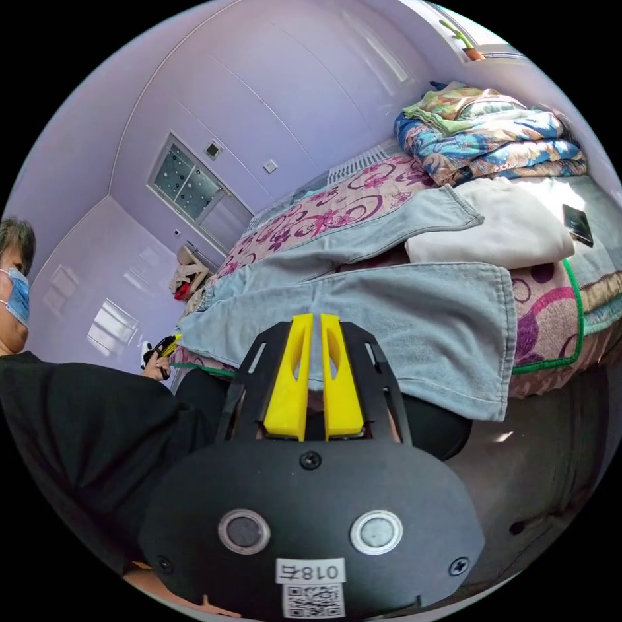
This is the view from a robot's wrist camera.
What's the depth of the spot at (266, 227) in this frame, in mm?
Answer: 1094 millimeters.
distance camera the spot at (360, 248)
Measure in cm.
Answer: 37.1 centimeters.
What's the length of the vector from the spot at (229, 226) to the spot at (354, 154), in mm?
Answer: 1479 millimeters.
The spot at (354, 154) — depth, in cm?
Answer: 110.1 centimeters.
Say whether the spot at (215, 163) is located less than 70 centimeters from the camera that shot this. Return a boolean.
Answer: False
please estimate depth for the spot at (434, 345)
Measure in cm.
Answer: 20.3 centimeters.
